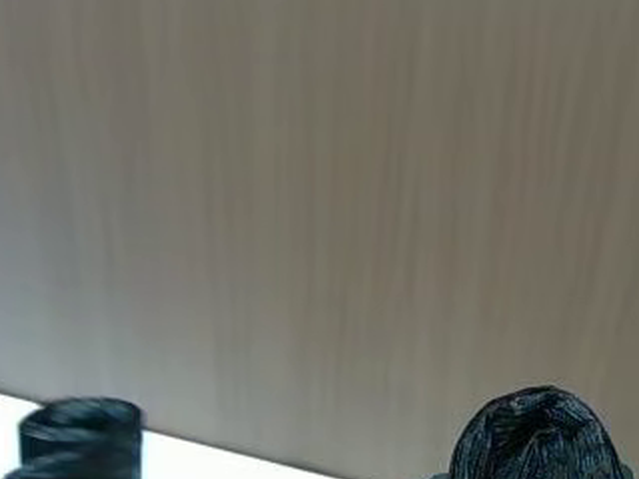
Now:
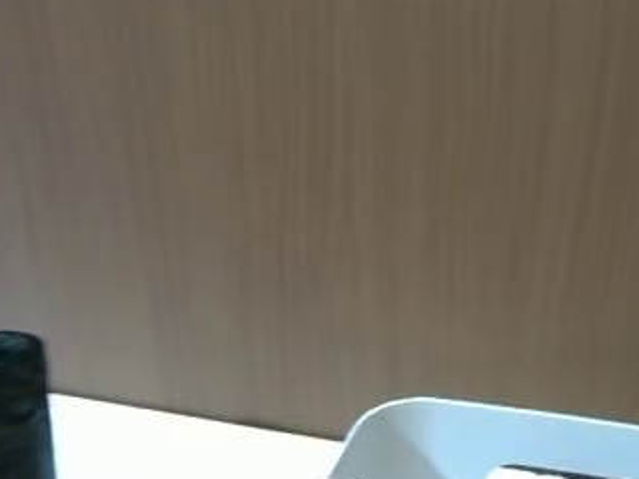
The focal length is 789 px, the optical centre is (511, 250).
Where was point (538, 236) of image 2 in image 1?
[585, 317]
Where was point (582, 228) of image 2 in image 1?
[628, 313]
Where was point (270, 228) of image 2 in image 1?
[334, 290]
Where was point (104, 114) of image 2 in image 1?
[188, 177]
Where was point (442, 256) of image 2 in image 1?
[493, 328]
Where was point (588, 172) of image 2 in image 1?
[637, 263]
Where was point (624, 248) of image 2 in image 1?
out of view
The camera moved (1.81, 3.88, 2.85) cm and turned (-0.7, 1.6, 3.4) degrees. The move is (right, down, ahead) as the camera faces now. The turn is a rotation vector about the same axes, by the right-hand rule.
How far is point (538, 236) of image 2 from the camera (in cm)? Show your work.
In image 1: (585, 317)
Lens distortion: small
Corrected for the turn = (585, 317) rotated by (0.7, -1.6, -3.4) degrees = (566, 303)
Shift in y = 303 - 236 = 67 px
Pixels from centre = 303 - 250 = 53 px
Depth = (focal length * move down - pixels from centre * move ahead) / shift = (789 * 3.88 - 53 * 2.85) / 67 = (3061.32 - 151.05) / 67 = 2910.27 / 67 = 43.4 cm
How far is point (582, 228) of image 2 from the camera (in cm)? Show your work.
In image 1: (628, 313)
Lens distortion: small
Corrected for the turn = (628, 313) rotated by (0.7, -1.6, -3.4) degrees = (609, 297)
Shift in y = 297 - 228 = 69 px
Pixels from centre = 297 - 250 = 47 px
Depth = (focal length * move down - pixels from centre * move ahead) / shift = (789 * 3.88 - 47 * 2.85) / 69 = (3061.32 - 133.95) / 69 = 2927.37 / 69 = 42.4 cm
